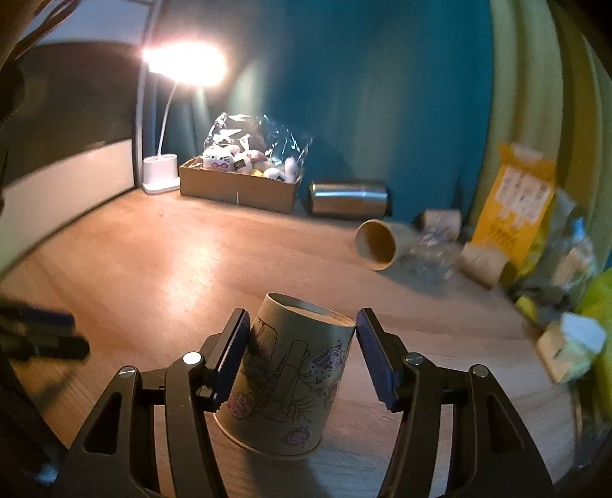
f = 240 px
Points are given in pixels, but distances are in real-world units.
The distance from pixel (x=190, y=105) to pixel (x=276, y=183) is 31cm.
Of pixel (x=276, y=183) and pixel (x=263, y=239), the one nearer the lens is pixel (x=263, y=239).
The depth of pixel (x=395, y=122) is 43cm.
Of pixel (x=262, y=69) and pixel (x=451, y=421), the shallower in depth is pixel (x=451, y=421).
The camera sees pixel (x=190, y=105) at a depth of 43cm.
